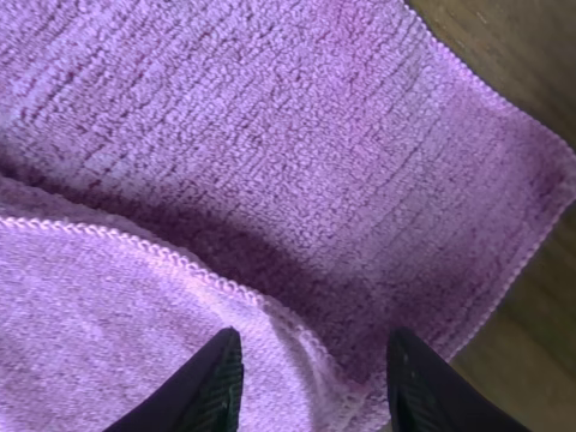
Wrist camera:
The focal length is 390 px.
[request] What left/right and up/down correction puts the purple cloth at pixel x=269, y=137 dead ahead of the jaws in inches?
[reply] 0.5 to the left, 1.6 up
[request] Distance the end effector must still advance to come level with the purple cloth in inches?
[reply] 2.2
